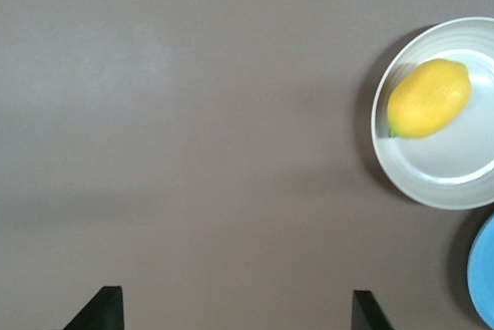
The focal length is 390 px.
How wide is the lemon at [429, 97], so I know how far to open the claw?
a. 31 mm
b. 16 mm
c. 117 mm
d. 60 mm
d.
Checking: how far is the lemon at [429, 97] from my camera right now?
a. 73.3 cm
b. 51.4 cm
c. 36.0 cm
c.
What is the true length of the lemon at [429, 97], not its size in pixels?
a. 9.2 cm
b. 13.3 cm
a.
